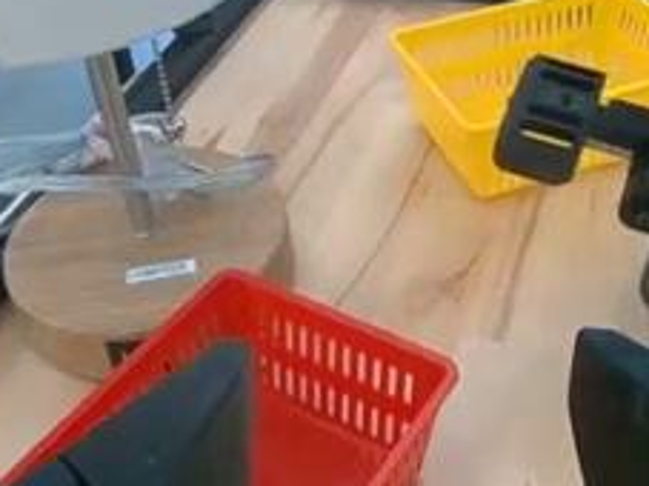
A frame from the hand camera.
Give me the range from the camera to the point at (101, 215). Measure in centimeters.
Approx. 46.5 centimeters
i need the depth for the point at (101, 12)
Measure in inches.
Approx. 11.9 inches
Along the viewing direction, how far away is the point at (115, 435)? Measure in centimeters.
Approx. 7.8 centimeters
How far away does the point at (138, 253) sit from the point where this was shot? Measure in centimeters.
Approx. 44.1 centimeters
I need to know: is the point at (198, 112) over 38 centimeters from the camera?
Yes
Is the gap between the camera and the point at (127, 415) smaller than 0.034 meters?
No
